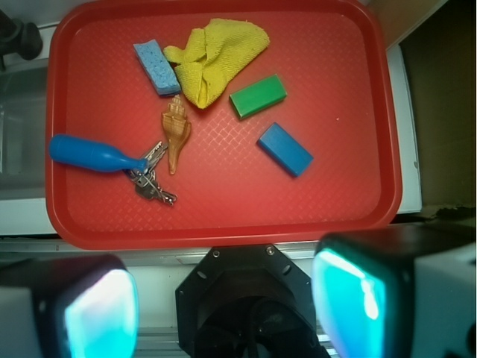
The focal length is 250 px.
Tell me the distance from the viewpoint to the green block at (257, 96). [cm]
The depth is 27.4 centimeters.
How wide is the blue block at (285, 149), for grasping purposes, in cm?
Looks like 3.3 centimeters.
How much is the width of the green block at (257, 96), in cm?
It's about 3.1 centimeters across.
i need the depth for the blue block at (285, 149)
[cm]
The camera is 27.9 centimeters from the blue block at (285, 149).
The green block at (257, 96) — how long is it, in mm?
It's about 61 millimeters long.
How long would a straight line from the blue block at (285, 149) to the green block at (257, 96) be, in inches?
Straight line: 2.7 inches.
